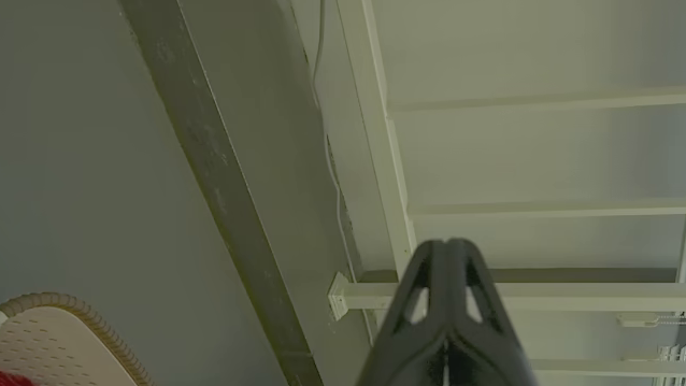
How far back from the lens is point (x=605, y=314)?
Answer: ~101.0 cm
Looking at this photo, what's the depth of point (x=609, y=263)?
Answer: ~95.7 cm
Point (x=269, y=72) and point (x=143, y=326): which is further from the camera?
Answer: point (x=269, y=72)
